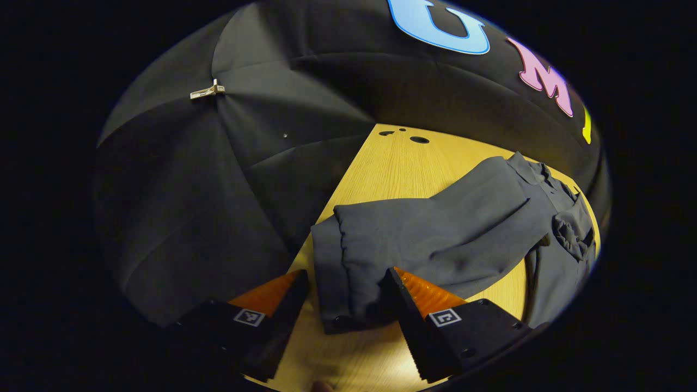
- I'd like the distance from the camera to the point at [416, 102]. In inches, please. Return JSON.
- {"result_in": 15.8}
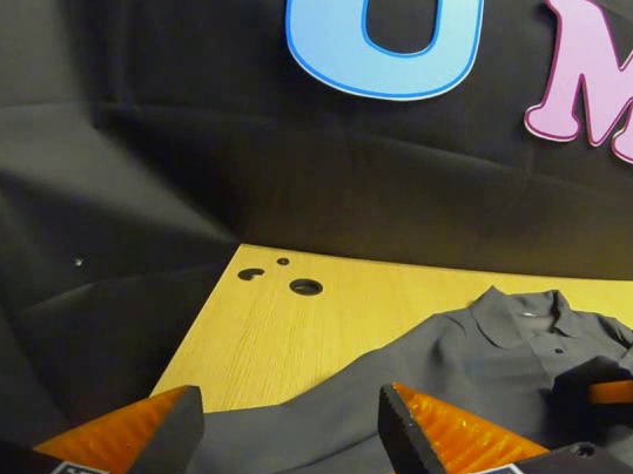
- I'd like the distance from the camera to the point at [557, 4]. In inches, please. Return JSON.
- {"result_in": 15.4}
